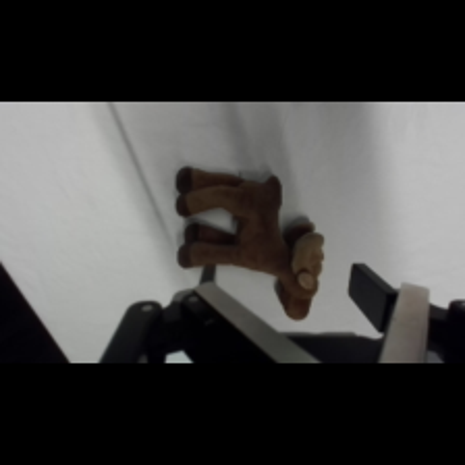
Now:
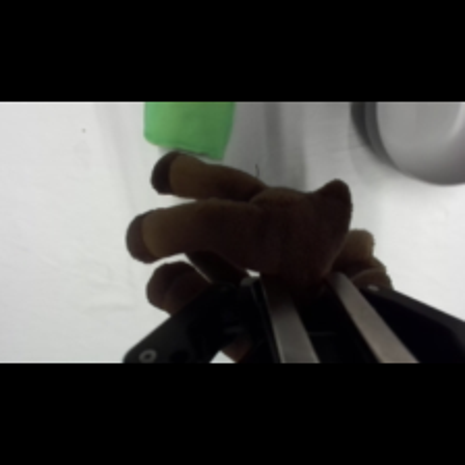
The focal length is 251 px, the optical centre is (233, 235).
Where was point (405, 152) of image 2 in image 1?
out of view
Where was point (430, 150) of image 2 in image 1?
out of view
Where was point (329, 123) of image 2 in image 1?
out of view
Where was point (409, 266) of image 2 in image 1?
out of view
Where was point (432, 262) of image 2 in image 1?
out of view
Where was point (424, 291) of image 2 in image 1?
out of view
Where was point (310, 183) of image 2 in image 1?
out of view
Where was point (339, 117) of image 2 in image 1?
out of view
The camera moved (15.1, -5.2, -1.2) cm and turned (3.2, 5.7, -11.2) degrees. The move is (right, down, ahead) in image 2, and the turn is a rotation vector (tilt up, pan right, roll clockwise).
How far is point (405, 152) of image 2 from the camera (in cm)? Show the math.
Match in image 1: out of view, so can't triangulate
Estimated depth ≈ 30.4 cm
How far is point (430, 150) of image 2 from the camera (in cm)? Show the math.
Match in image 1: out of view, so can't triangulate
Estimated depth ≈ 30.4 cm
